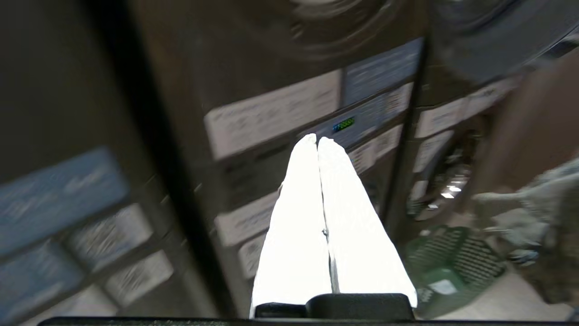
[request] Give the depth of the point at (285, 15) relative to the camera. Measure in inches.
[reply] 18.9 in.
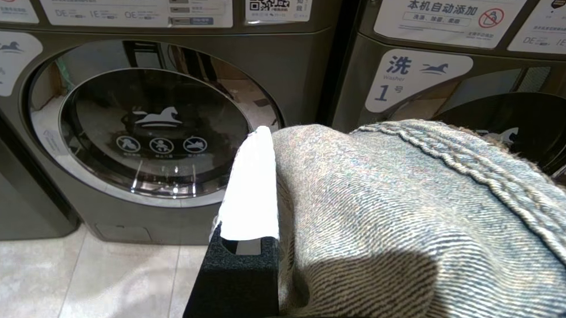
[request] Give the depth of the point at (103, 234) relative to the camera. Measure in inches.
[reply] 46.5 in.
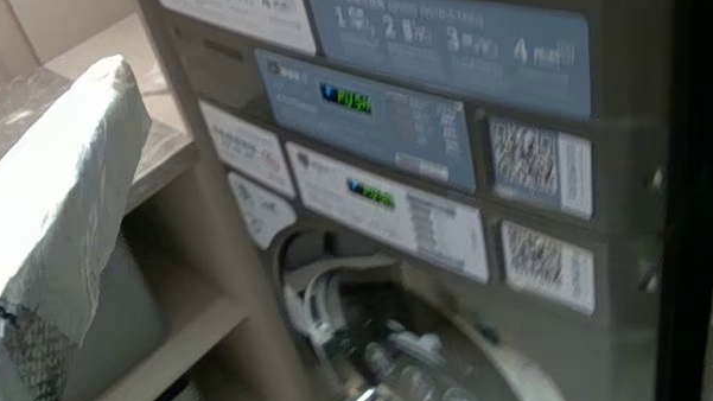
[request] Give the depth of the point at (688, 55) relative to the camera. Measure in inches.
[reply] 22.7 in.
